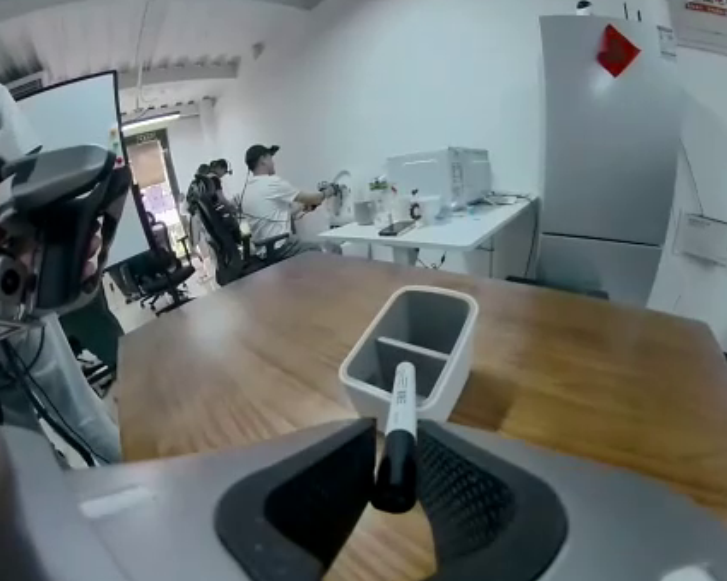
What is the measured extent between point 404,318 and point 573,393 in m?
0.202

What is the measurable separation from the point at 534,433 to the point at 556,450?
25mm

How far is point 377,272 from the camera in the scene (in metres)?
0.587

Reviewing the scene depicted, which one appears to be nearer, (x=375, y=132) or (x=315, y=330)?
(x=315, y=330)

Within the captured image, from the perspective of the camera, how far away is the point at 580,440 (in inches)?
6.31

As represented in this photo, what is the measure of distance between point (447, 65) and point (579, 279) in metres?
1.526

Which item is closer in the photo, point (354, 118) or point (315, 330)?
point (315, 330)

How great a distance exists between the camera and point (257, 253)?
186.3 cm

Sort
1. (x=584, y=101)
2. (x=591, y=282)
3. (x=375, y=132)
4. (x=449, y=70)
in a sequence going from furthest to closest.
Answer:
(x=375, y=132) → (x=449, y=70) → (x=591, y=282) → (x=584, y=101)

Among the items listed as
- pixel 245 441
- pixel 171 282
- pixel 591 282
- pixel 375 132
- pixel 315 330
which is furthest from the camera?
pixel 171 282

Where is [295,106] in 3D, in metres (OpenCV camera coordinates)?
(-0.783, -1.979, 2.460)

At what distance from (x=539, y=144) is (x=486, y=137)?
328 mm

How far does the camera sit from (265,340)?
0.408m

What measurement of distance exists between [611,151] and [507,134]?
0.772 meters

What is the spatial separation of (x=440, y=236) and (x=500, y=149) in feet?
3.613

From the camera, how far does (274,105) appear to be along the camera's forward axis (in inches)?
106.43

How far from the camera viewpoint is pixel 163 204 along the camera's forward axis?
4414 millimetres

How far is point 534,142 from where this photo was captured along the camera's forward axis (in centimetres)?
114.5

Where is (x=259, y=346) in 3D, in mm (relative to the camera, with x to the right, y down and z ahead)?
(-167, 87, 397)

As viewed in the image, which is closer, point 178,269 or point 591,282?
point 591,282

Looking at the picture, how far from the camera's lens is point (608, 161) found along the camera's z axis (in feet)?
2.016

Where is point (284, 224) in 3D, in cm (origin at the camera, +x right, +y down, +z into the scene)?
(-59.2, -49.0, 188.9)

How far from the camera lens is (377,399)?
7.51 inches
